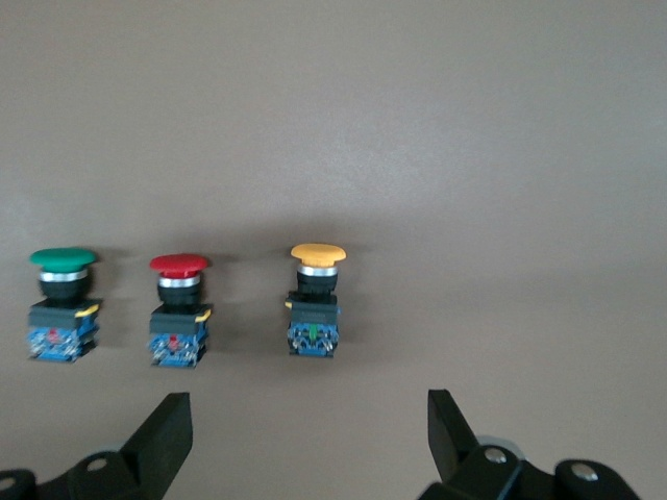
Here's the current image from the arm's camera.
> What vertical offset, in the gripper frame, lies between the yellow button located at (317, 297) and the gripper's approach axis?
1.0 centimeters up
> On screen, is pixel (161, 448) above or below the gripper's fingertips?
below
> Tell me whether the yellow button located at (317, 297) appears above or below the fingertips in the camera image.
above
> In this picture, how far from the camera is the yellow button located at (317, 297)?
around 29.8 centimeters
